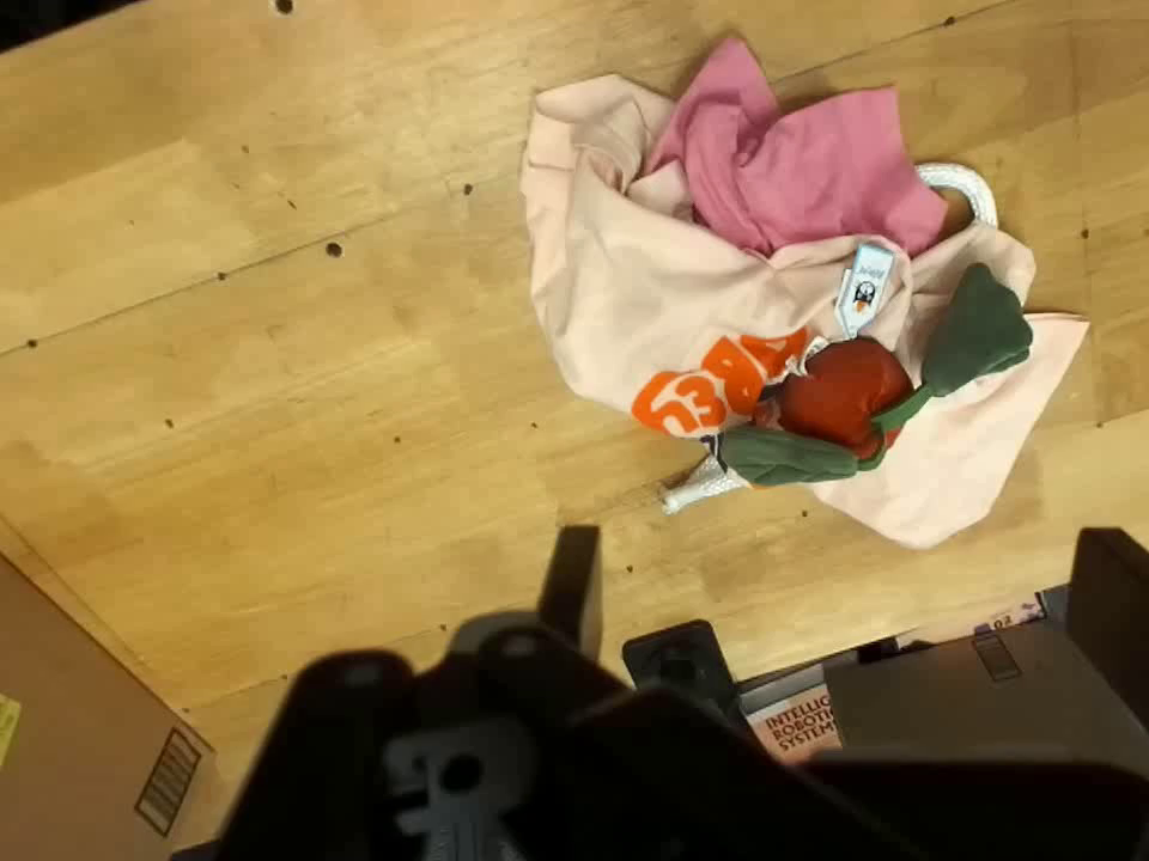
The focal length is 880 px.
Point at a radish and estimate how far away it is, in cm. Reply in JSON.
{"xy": [845, 390], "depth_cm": 50.7}
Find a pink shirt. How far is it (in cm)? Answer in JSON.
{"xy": [803, 173], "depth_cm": 50.6}
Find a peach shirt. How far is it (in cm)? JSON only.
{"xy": [664, 281], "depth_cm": 49.3}
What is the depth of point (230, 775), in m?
0.751
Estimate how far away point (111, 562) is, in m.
0.630
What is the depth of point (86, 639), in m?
0.648
